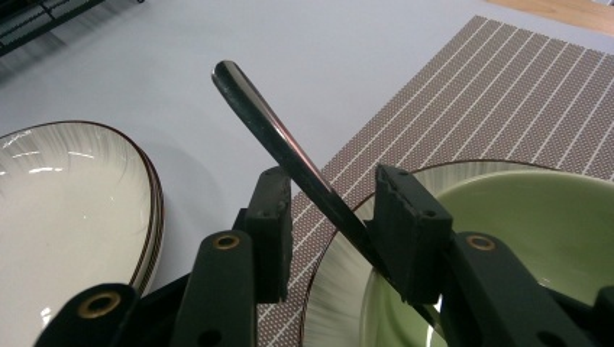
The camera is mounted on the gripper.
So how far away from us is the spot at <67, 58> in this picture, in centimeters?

33.2 centimeters or so.

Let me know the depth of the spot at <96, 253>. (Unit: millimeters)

189 millimeters.

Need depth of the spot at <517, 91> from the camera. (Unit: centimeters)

Close to 22.9 centimeters.

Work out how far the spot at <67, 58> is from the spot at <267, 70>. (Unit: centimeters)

Looks like 22.8 centimeters.

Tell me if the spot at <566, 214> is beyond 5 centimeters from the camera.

yes

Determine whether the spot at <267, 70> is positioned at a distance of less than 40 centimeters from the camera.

yes

